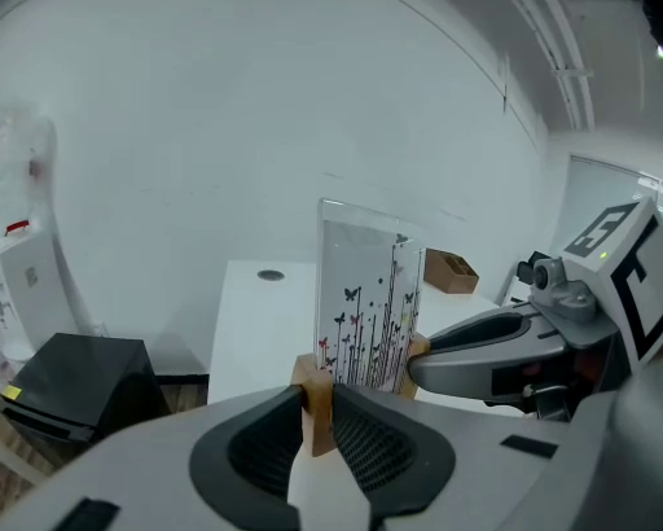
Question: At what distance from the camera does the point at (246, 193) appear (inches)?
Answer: about 25.2 inches

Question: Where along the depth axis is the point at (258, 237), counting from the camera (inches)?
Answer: about 27.8 inches

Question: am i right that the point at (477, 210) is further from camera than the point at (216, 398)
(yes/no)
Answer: yes

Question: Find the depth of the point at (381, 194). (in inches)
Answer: about 33.4 inches

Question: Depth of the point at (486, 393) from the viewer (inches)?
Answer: about 3.1 inches

